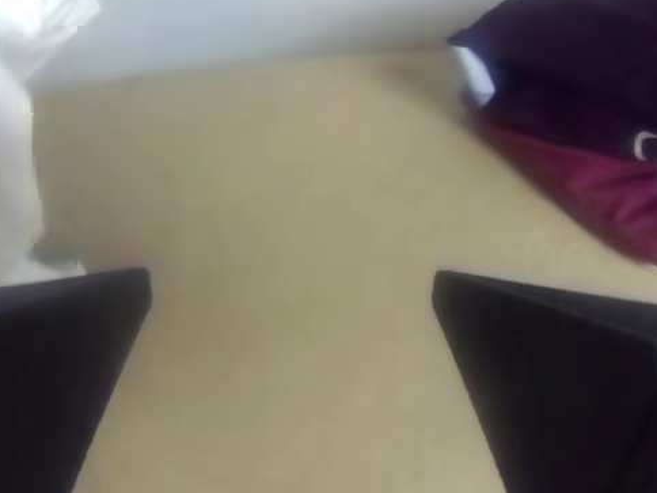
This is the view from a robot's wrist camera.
depth of the point at (163, 427) - 21.6 cm
depth of the point at (135, 132) - 40.7 cm
depth of the point at (235, 489) - 19.2 cm
depth of the point at (356, 260) - 27.6 cm
depth of the point at (653, 122) - 22.1 cm
depth of the point at (352, 330) - 24.5 cm
